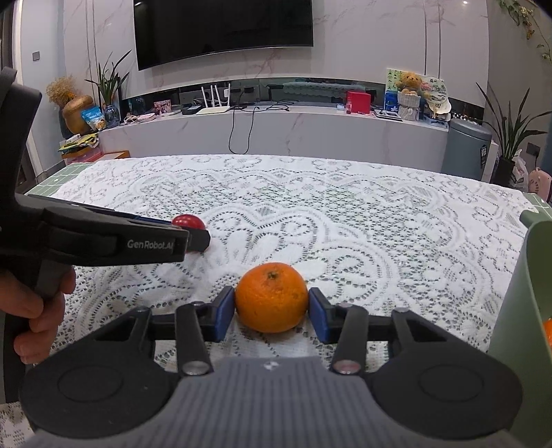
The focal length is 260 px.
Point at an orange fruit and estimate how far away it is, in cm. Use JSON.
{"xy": [271, 293], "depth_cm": 13.0}
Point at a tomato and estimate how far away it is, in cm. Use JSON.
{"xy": [198, 224], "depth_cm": 21.5}
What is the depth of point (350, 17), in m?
1.078
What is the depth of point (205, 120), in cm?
140.2
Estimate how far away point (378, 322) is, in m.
0.090
